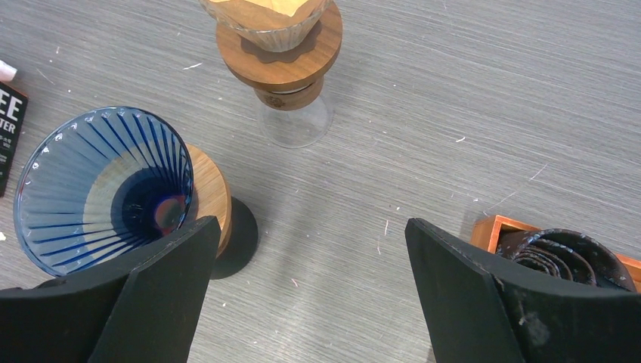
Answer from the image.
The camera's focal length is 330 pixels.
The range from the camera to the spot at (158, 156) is 205 millimeters.
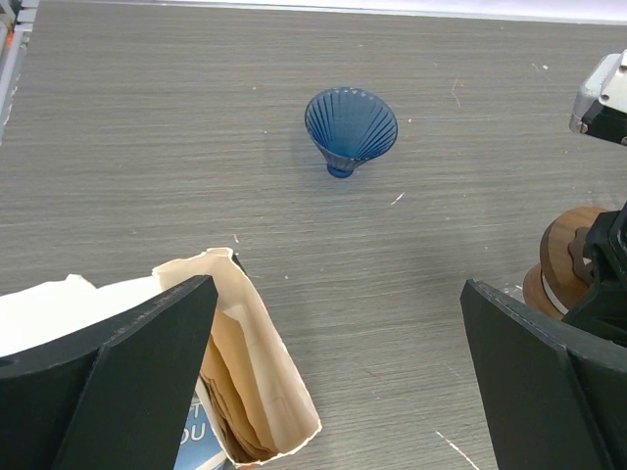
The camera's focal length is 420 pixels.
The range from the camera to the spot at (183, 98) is 524 millimeters.
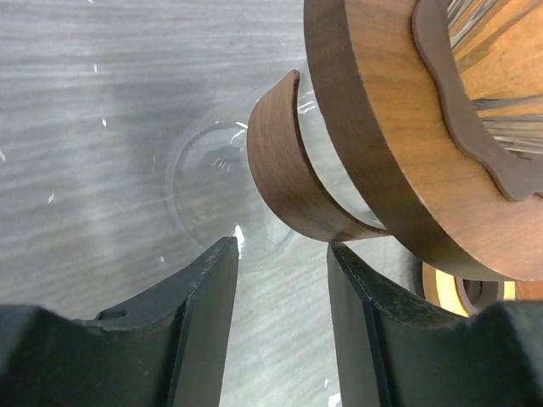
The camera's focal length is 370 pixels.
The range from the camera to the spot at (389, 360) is 61 millimeters.
